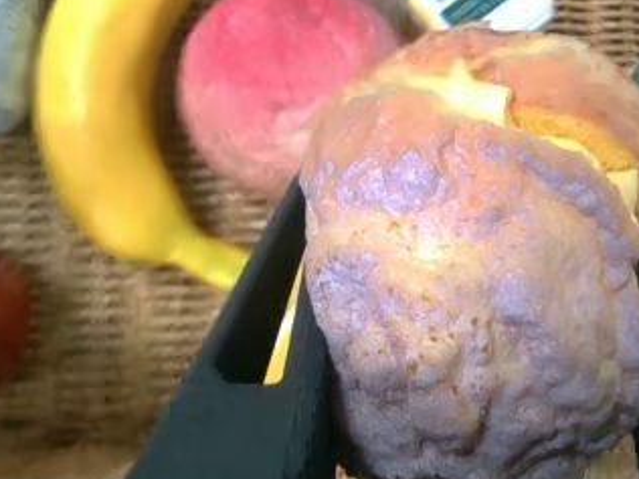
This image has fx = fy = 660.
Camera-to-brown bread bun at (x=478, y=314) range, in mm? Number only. 71
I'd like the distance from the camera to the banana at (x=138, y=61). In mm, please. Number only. 222
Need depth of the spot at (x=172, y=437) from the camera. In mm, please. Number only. 73
